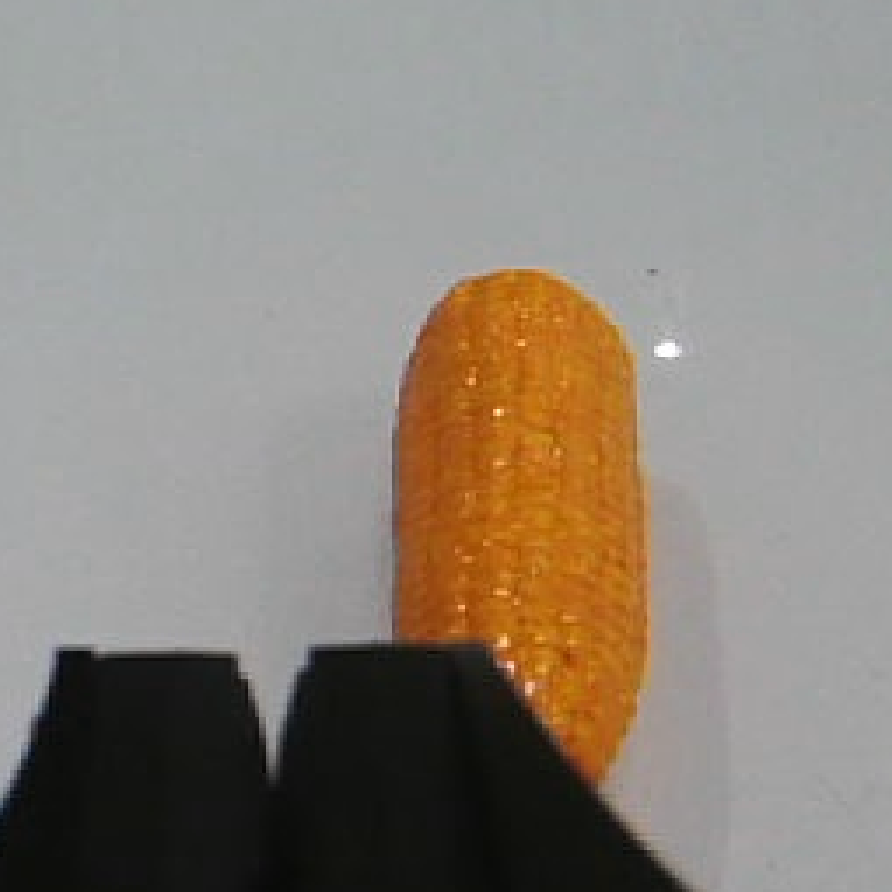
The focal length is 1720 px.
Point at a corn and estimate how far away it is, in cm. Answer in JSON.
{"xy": [519, 512], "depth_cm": 30.9}
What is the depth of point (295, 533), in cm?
37.7
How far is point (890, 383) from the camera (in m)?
0.38
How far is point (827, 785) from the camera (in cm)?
29.9
